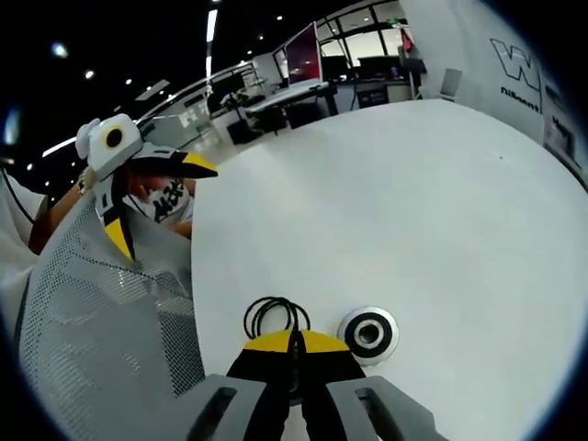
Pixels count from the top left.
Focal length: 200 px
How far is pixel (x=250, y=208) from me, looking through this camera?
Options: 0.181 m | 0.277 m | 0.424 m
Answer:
0.277 m
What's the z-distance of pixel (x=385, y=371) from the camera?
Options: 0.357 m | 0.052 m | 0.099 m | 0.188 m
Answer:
0.099 m
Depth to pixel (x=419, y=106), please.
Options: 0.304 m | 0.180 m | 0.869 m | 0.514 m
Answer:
0.514 m
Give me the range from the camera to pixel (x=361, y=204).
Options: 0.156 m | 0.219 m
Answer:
0.219 m
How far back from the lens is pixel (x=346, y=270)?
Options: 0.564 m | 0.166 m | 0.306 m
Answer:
0.166 m
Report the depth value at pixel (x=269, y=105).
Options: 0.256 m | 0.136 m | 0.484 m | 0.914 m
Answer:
0.484 m
